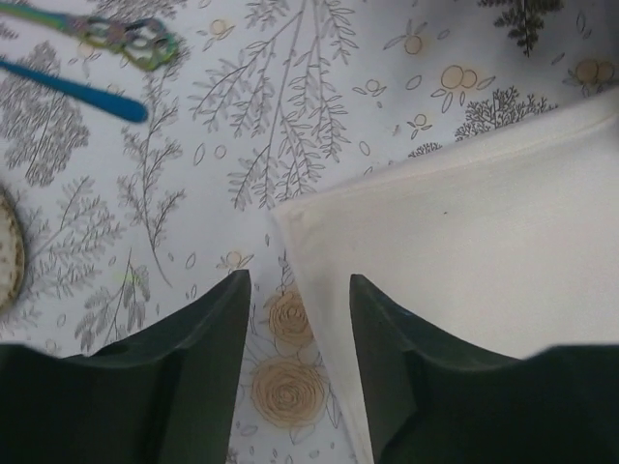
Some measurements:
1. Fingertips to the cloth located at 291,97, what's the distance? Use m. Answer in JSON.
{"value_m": 0.095}
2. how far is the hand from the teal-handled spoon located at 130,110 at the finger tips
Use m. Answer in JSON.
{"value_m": 0.130}
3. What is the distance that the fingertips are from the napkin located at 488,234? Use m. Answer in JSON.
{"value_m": 0.099}
